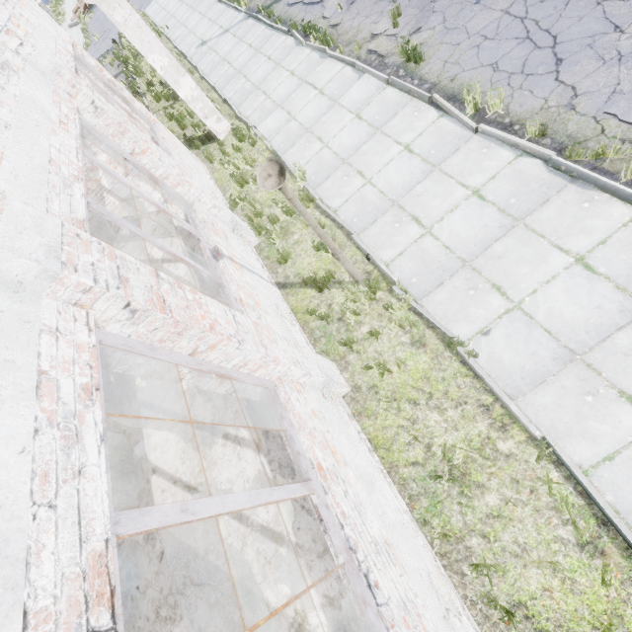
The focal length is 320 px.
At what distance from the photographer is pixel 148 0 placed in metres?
23.9

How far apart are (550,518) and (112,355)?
4.96m

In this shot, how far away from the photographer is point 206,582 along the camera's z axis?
4184 millimetres

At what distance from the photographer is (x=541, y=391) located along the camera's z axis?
4.15 m

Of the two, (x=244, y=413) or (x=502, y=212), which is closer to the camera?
(x=244, y=413)

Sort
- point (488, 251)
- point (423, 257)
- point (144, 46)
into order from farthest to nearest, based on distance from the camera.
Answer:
point (144, 46) > point (423, 257) > point (488, 251)

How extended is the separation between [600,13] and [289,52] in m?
8.45

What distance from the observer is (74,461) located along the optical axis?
1.44m

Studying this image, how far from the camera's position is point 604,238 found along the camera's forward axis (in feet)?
14.4

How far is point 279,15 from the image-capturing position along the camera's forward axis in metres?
11.4

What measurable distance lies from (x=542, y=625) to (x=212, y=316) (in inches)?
191

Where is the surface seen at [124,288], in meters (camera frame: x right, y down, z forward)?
(-1.36, -0.19, 2.25)

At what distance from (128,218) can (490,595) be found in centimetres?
1120

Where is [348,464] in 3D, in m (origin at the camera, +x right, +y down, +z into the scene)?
(0.39, 1.78, 3.79)

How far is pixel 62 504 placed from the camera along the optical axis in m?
1.30

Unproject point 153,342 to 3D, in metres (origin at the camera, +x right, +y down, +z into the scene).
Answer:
(-1.33, 0.21, 2.58)

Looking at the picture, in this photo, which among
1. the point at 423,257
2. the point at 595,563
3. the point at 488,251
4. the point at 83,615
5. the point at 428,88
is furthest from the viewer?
the point at 428,88

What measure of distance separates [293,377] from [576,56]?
24.2 feet

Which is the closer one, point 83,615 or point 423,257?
point 83,615

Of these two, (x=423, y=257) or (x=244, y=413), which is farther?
(x=423, y=257)

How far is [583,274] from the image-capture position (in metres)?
4.38

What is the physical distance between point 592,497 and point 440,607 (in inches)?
80.8

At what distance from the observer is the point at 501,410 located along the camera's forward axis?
14.1ft
